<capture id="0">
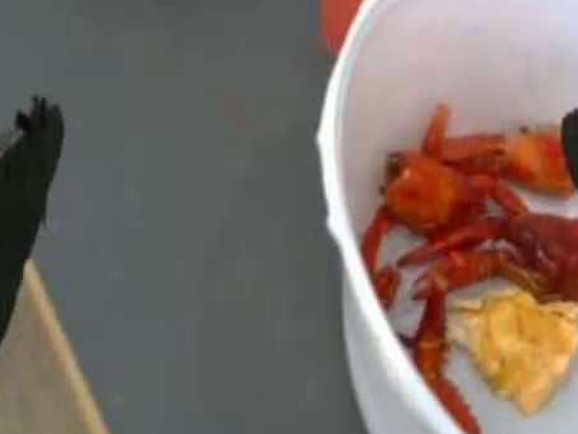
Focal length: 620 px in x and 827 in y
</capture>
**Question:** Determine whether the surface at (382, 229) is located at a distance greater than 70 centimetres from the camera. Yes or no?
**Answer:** No

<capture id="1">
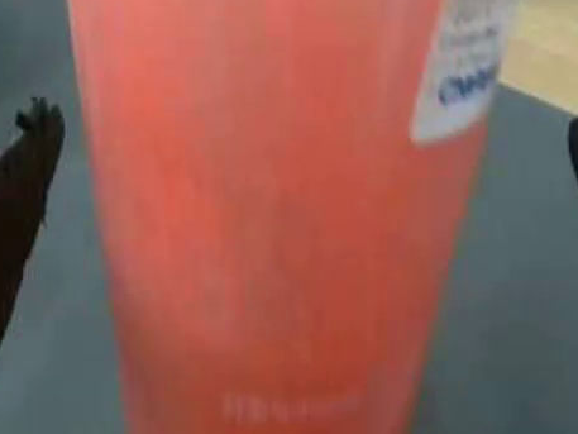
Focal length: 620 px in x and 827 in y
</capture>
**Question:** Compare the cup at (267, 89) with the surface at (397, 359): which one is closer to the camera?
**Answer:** cup at (267, 89)

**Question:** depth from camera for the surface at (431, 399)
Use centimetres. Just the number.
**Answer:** 15.0

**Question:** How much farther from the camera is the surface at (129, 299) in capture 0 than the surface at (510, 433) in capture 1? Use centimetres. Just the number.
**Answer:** 14.6

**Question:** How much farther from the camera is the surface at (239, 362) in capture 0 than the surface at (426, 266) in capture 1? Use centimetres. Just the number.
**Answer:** 19.2

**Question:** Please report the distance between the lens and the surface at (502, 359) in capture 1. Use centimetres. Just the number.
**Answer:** 15.9

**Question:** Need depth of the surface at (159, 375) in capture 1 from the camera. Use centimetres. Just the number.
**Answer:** 10.0

